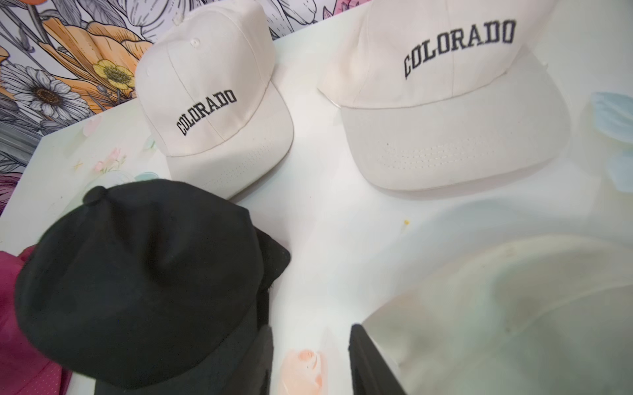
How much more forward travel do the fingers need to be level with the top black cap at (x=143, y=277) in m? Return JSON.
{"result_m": 0.036}
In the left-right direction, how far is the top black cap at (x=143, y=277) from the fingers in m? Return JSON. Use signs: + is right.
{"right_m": -0.100}
